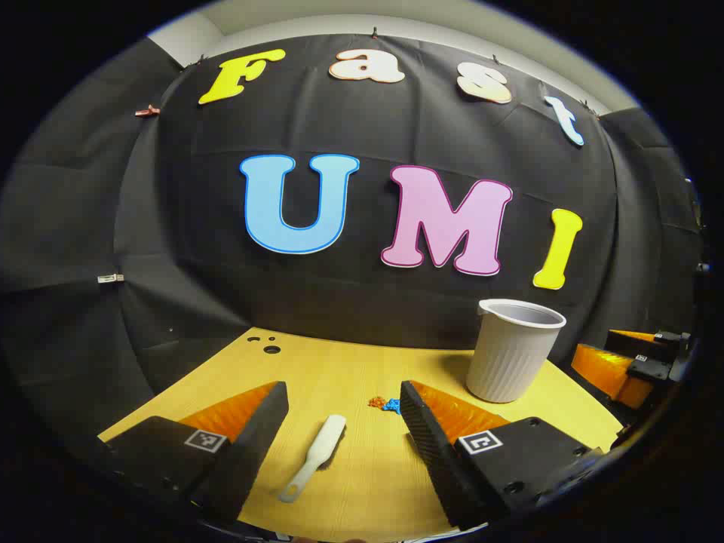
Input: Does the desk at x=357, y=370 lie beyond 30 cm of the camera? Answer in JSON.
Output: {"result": true}
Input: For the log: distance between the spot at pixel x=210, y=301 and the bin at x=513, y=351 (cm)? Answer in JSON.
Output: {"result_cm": 86.2}
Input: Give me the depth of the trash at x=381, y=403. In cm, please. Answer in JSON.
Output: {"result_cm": 45.5}
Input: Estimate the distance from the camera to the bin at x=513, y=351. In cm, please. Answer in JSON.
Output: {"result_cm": 39.6}
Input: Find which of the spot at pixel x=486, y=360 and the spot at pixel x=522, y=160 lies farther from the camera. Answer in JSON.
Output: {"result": "spot at pixel x=522, y=160"}
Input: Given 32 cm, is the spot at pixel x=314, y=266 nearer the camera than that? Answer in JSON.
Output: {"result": false}
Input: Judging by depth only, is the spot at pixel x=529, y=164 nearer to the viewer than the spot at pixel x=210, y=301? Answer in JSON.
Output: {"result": true}
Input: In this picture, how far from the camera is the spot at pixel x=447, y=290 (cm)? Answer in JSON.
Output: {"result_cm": 65.8}
